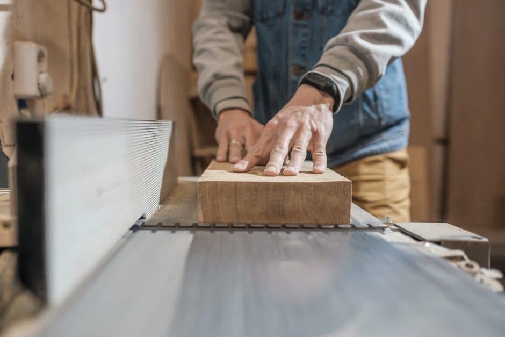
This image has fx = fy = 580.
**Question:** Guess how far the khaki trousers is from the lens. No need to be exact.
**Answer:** 95 cm

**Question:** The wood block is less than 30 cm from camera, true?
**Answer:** No

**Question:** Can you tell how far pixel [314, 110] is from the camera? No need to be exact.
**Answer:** 77 cm

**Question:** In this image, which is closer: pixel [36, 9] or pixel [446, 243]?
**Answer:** Pixel [446, 243]

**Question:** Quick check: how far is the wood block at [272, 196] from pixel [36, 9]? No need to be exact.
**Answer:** 45 cm

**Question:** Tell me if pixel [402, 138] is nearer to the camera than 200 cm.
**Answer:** Yes

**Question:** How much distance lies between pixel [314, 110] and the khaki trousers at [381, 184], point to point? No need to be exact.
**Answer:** 24 cm

